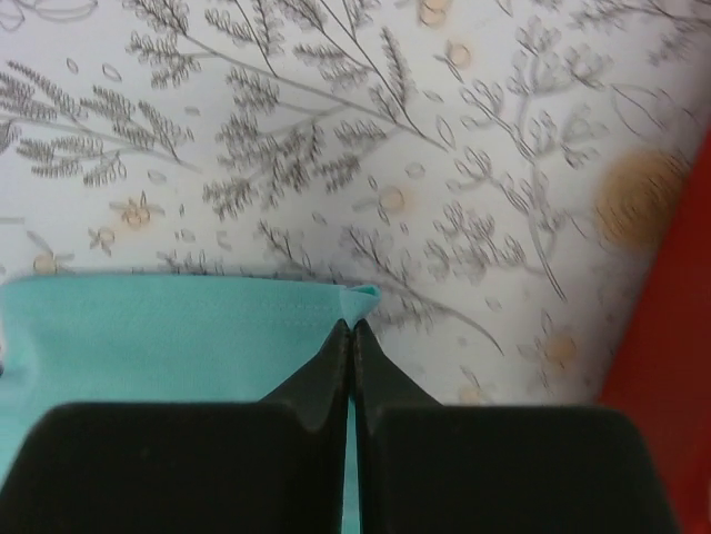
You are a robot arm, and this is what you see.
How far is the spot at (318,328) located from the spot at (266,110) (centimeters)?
8.3
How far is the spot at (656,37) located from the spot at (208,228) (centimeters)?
17.3
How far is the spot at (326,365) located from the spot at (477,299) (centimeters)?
9.2
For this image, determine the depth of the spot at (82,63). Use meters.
0.147
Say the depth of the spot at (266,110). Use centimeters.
15.3
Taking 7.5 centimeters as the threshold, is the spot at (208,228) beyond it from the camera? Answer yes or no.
Yes.
